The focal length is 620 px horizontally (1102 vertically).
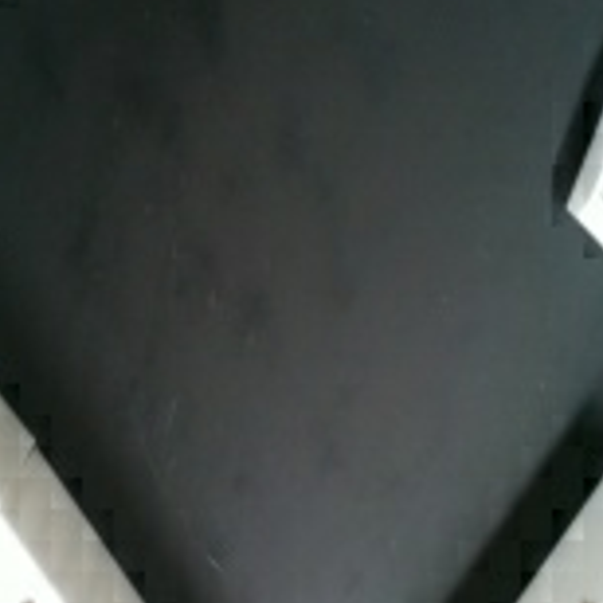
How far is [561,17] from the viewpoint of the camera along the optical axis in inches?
8.00

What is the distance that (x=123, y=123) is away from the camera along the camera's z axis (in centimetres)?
20.3

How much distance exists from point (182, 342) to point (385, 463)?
0.077 m

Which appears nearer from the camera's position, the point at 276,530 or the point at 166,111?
the point at 166,111

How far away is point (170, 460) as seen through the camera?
0.720 ft

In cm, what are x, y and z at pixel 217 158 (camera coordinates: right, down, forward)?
(-2.8, -2.7, 20.6)

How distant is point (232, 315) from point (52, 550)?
7.5cm

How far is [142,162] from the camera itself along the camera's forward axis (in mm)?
205

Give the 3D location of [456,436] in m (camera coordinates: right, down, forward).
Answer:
(0.055, 0.027, 0.222)

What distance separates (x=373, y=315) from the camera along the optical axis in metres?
0.215

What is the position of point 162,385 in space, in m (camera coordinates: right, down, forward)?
(-0.049, 0.017, 0.216)

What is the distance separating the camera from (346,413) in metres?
0.219

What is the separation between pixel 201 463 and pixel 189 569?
0.024m

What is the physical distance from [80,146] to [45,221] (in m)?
0.019

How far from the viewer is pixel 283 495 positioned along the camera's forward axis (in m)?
0.223

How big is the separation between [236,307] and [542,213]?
0.104m

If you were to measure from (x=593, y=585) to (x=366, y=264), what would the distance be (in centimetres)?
9.5

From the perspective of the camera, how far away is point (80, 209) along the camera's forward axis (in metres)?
0.207

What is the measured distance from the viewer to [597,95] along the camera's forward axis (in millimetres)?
207
